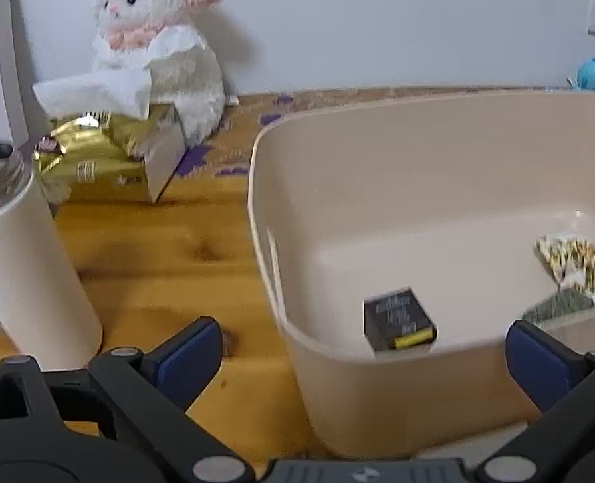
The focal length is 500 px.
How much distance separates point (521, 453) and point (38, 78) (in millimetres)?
755

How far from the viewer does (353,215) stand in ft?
1.243

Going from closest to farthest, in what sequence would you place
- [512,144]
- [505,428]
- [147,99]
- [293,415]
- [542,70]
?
[505,428] < [293,415] < [512,144] < [147,99] < [542,70]

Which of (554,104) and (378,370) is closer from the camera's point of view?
(378,370)

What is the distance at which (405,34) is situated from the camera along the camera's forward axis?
0.598 meters

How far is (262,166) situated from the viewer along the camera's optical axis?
30.7 cm

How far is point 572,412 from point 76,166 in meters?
0.481

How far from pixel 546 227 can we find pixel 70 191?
0.459 metres

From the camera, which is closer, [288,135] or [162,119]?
[288,135]

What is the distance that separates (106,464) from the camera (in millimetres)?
62

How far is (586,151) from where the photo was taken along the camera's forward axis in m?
0.359

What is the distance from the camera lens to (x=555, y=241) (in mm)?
350

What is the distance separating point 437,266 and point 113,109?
341 mm

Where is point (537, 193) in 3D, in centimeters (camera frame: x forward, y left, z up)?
(38.7, -20.5, 4.0)

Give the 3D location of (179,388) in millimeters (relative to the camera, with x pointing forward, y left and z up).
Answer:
(119, 30, -37)

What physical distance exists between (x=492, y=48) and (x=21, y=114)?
0.660 metres

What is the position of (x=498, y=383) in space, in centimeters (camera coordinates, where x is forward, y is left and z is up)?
(19.6, -8.5, -6.3)

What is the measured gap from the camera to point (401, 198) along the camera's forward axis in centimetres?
37.6

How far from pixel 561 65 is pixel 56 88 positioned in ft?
2.166

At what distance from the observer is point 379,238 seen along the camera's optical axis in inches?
15.48

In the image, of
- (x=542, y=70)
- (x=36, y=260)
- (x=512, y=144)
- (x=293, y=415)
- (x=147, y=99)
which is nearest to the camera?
(x=36, y=260)

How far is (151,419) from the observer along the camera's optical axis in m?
0.077

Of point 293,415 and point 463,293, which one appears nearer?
point 293,415
